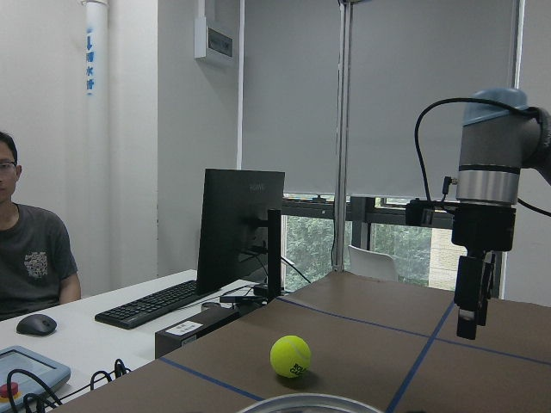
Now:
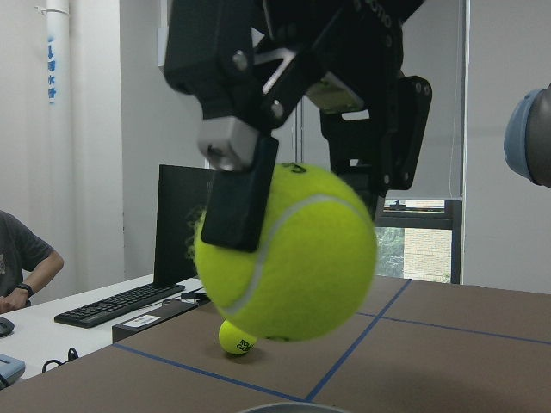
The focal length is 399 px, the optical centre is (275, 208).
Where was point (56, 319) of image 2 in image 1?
[97, 318]
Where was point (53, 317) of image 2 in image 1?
[94, 315]
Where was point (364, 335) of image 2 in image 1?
[420, 361]
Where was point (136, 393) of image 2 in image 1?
out of view
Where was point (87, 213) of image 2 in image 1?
[122, 205]
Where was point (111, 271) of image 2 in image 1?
[144, 263]
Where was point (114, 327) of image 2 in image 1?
[156, 334]
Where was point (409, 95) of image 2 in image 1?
moved
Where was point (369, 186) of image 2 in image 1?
moved
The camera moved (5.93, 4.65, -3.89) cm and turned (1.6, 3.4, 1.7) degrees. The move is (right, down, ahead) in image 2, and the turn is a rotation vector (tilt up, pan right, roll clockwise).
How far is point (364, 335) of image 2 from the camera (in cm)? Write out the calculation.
Same point in image 1: (420, 361)
Lens distortion: small
Without the rotation = (420, 361) rotated by (-1.6, -3.4, -1.7) degrees = (400, 367)
Disparity in x = 400 - 364 = 36 px
Pixels from centre = 400 - 275 = 125 px
Depth = (focal length · move right - pixels from centre · move ahead) / disparity = (399 · 5.93 - 125 · (-3.89)) / 36 = (2366.07 - (-486.25)) / 36 = 2852.32 / 36 = 79.2 cm
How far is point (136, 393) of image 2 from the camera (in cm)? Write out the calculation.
Same point in image 1: out of view, so can't triangulate
Depth ≈ 57.5 cm
